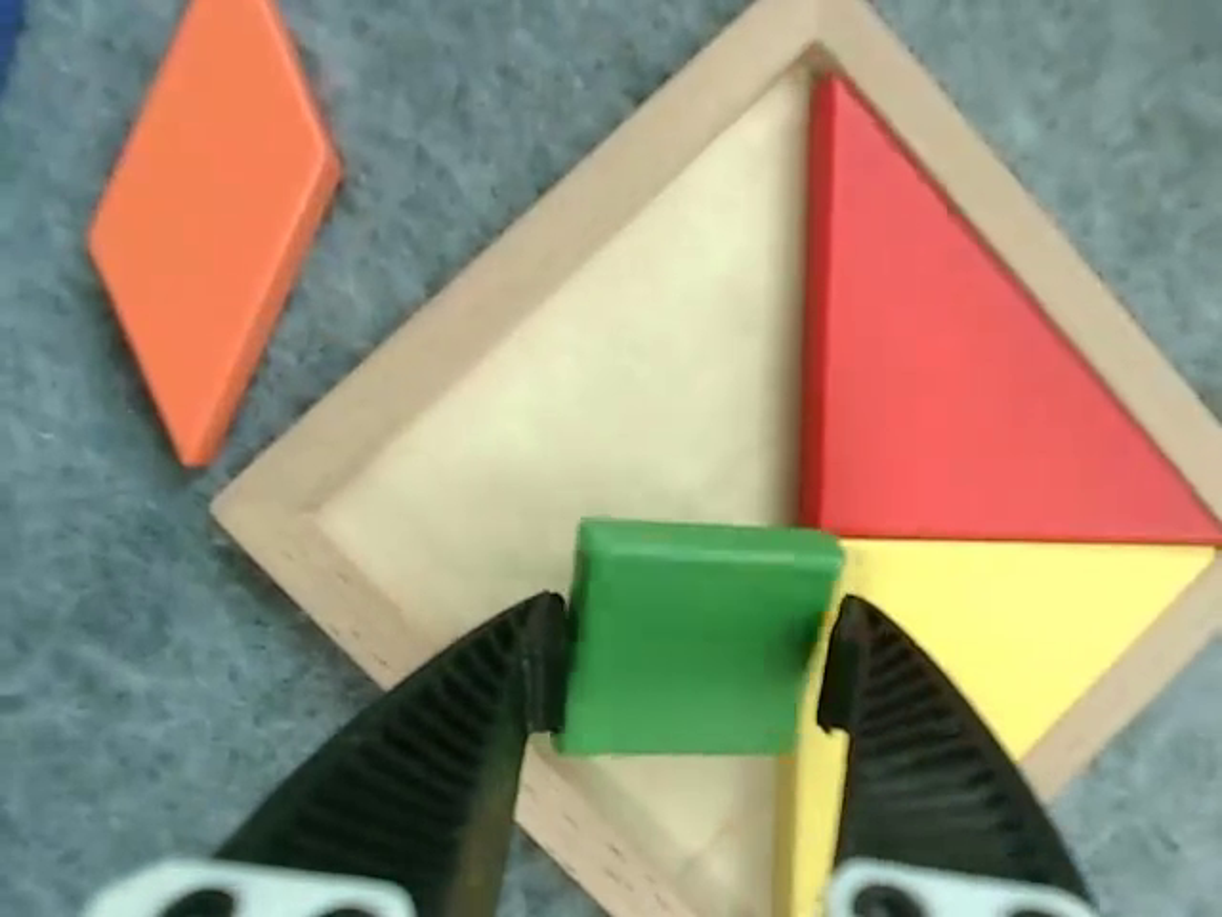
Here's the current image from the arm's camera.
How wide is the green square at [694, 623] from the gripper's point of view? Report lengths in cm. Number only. 3.2
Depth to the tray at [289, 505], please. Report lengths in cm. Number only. 12.0
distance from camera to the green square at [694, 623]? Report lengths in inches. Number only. 4.5
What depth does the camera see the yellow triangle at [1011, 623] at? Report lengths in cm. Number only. 13.5
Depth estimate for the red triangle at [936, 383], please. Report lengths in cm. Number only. 13.1
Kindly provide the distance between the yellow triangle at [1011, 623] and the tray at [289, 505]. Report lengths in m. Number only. 0.109
